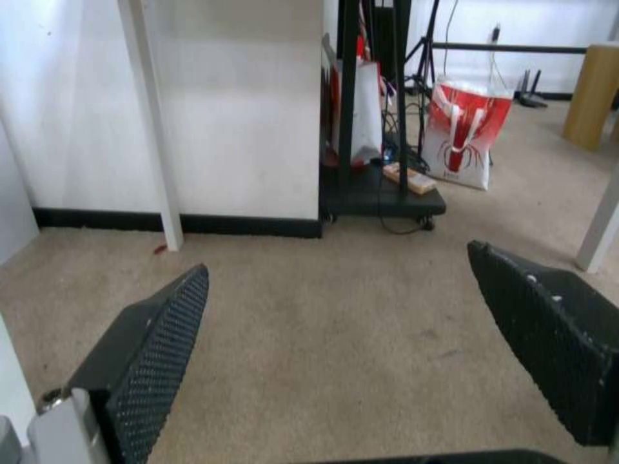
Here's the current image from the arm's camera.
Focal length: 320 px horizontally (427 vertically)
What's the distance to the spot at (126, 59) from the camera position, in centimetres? ~80.6 cm
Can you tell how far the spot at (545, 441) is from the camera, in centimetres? ~53.8 cm
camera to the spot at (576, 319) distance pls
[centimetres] ~7.3 cm
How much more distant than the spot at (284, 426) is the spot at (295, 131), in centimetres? ~32.3 cm
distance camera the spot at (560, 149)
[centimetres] ~178.2 cm
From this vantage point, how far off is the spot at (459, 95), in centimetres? ~124.7 cm
